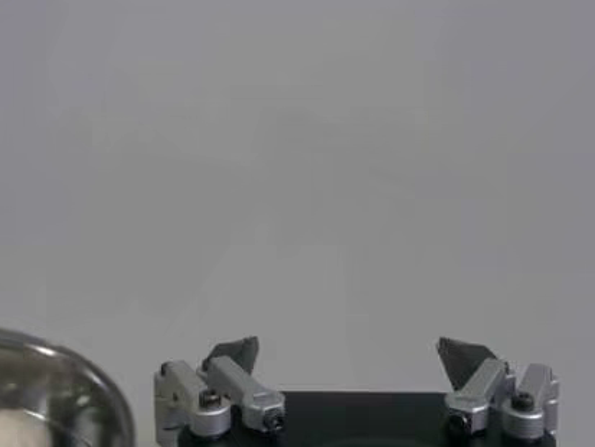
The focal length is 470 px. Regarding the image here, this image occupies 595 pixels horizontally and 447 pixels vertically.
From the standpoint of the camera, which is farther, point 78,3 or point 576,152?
point 78,3

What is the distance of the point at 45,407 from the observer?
0.432 metres

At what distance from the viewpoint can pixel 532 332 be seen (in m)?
0.383

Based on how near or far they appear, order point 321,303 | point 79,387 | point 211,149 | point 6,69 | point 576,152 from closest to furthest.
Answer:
point 576,152 → point 79,387 → point 321,303 → point 211,149 → point 6,69

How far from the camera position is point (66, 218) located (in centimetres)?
72.6

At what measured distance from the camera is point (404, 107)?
43.7cm

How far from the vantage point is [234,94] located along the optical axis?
1.770 feet

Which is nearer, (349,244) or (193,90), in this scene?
(349,244)

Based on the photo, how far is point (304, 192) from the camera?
1.620ft

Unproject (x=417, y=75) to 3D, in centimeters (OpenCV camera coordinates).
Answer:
(11.0, -13.5, 43.0)

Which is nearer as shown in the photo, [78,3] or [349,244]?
[349,244]

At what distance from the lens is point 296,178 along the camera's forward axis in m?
0.499

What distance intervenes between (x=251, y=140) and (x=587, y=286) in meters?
0.357

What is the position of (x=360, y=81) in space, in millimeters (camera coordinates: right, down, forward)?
(62, -138, 459)

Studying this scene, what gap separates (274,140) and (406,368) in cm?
27.0

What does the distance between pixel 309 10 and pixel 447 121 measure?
7.50 inches

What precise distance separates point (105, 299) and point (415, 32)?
535 millimetres

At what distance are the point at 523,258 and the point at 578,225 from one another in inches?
1.95

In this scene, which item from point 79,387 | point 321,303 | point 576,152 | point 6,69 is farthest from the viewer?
point 6,69

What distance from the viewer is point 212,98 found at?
55.6 centimetres

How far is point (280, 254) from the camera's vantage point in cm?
51.3

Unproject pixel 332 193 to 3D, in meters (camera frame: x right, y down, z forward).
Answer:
(0.036, -0.030, 0.477)

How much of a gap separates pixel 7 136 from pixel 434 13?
713mm
